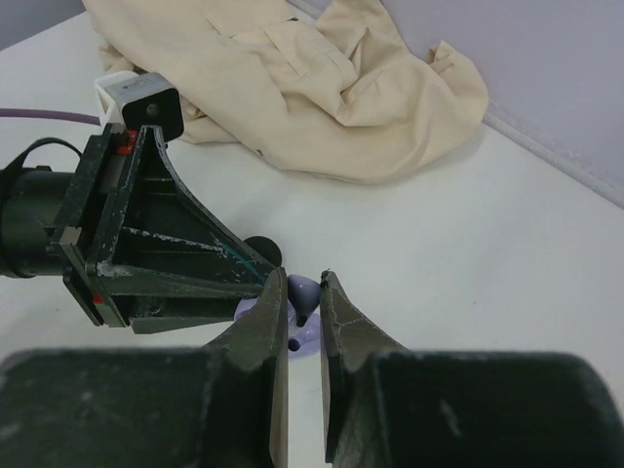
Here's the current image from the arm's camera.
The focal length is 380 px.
Depth estimate for the surface at (198, 254), please.
a. 18.7 cm b. 34.8 cm
a.
Is the surface at (29, 45) further back in the scene than the surface at (128, 252)?
a. No b. Yes
b.
I want to know how far the surface at (214, 427) is from the camera.
a. 13.2 cm b. 27.2 cm c. 6.4 cm d. 3.1 cm
d.
Please compute the straight-line distance between the surface at (400, 183) and the surface at (198, 254).
a. 70.3 cm b. 15.2 cm c. 32.7 cm
c.
